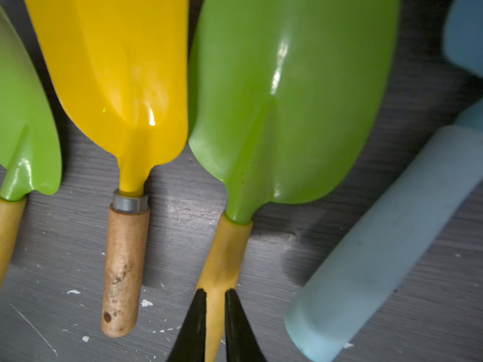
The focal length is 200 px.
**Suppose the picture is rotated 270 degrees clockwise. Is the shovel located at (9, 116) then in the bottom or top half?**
bottom

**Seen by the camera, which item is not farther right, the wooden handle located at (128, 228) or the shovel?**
the shovel

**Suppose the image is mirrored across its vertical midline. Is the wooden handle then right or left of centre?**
right

